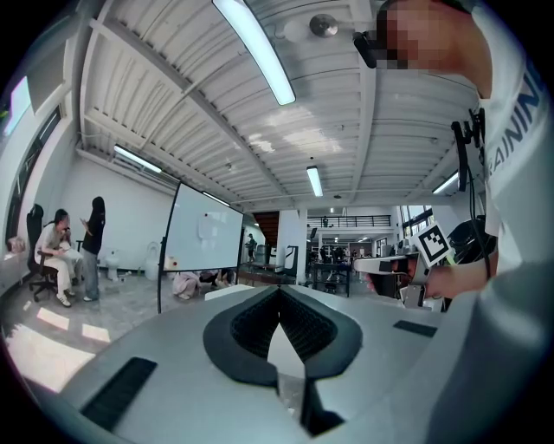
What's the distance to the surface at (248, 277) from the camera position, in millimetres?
About 4642 mm.
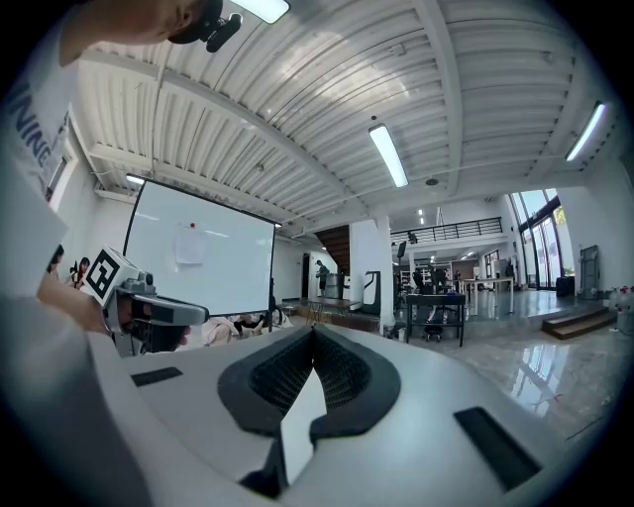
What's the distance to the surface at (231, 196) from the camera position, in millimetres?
About 2905 mm.
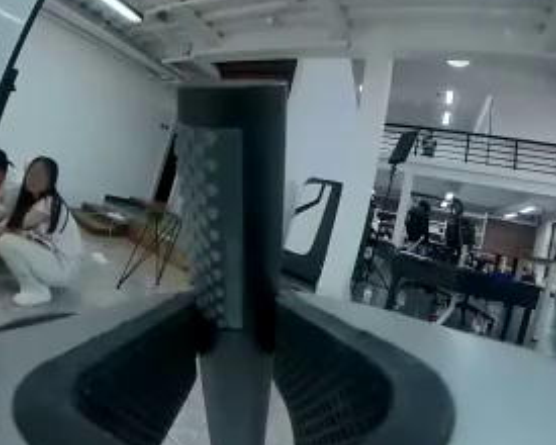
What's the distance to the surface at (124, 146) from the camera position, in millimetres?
About 4352 mm.
